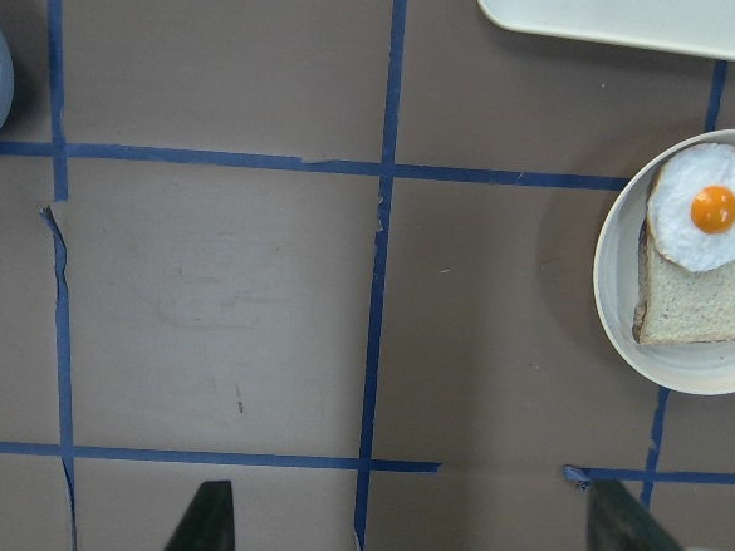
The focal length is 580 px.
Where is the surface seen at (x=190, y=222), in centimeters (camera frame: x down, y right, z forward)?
(-4.0, -13.3, 43.7)

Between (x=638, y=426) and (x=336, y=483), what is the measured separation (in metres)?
0.254

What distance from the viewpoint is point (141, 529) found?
1.569 ft

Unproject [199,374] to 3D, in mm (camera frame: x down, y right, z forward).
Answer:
(79, -133, 458)

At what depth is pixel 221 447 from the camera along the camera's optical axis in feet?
1.539

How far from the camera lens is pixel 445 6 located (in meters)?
0.419

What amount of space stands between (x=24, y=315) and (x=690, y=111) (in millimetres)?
527

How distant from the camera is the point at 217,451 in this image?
46.9 centimetres

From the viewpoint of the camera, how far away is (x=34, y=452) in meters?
0.463

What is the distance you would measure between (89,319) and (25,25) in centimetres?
21.5

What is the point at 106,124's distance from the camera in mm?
422

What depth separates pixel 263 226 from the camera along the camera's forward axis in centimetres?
44.0

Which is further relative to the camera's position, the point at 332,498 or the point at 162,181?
the point at 332,498

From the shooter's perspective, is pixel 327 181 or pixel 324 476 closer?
pixel 327 181

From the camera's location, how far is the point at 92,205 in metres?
0.432

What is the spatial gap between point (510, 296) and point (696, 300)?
0.138 m

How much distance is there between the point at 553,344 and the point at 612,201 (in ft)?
0.392

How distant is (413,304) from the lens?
456 millimetres

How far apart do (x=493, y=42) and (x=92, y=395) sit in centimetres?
40.7

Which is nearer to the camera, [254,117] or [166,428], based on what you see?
[254,117]

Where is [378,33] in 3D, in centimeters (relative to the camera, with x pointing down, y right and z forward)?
(-17.3, 0.8, 42.0)
